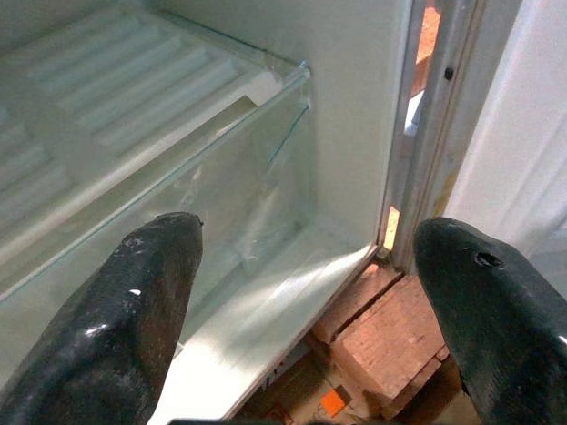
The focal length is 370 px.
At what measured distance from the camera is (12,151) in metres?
0.26

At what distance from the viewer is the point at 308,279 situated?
0.46 metres

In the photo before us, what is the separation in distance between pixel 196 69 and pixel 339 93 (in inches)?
4.92

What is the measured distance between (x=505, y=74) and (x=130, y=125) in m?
0.26

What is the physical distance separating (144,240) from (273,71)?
259mm

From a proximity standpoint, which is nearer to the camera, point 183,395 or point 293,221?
point 183,395

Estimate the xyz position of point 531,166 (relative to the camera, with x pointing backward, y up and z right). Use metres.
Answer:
(-0.246, 0.031, 0.167)

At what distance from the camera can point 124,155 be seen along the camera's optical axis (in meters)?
0.25

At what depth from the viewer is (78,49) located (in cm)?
34.0

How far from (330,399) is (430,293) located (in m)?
0.58

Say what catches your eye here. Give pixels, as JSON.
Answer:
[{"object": "clear drawer", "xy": [217, 165]}]

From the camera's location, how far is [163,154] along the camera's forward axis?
0.26 metres

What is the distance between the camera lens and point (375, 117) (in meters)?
0.32

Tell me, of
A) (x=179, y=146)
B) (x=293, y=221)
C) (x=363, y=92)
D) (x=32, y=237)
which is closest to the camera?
(x=32, y=237)

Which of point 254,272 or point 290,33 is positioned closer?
point 290,33

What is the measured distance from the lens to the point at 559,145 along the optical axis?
221 mm

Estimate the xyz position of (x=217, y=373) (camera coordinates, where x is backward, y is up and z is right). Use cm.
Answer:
(-40.4, -17.6, -7.1)

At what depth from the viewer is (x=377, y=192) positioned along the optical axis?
0.40 meters
